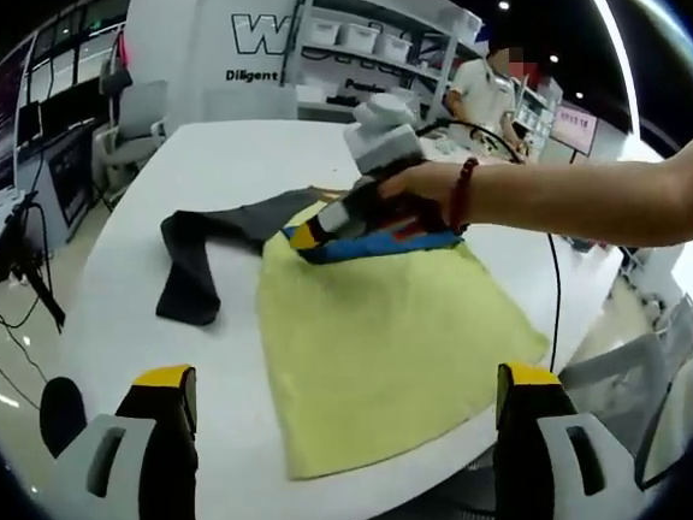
| the spot at (260, 386) depth value | 7.6 in |
| viewer distance to the spot at (196, 157) | 20.8 in |
| the spot at (220, 370) depth from viewpoint | 7.6 in |
| measured depth of the spot at (342, 46) | 64.5 in |
| the spot at (373, 92) camera depth | 99.2 in |
| the spot at (449, 278) distance from lens | 13.8 in |
